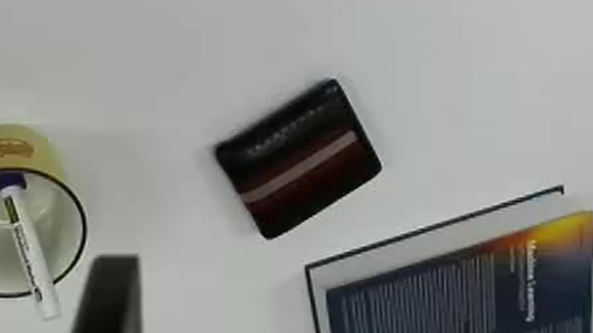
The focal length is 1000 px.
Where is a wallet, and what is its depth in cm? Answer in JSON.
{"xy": [298, 161], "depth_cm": 75.3}
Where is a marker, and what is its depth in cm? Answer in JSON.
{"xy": [12, 186], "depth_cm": 67.1}
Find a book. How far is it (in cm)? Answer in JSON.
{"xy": [450, 305], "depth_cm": 83.4}
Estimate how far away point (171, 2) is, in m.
0.694
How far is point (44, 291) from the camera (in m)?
0.656
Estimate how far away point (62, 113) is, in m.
0.709
